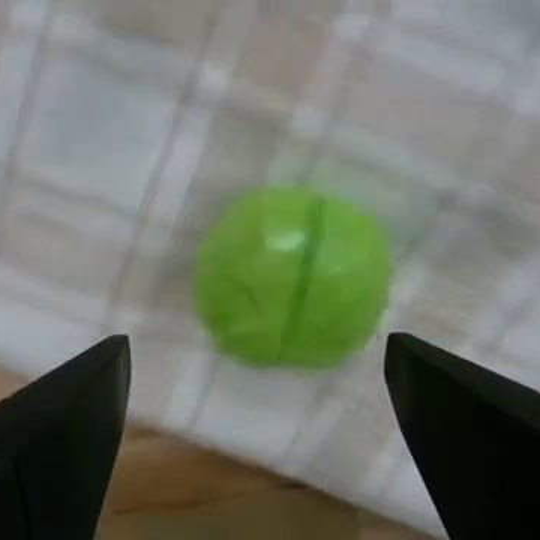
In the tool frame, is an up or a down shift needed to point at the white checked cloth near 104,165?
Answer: Move up.
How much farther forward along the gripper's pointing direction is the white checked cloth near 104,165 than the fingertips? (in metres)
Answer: About 0.042 metres.
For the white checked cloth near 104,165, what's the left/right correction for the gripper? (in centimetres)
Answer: Probably 4.3 centimetres to the left.
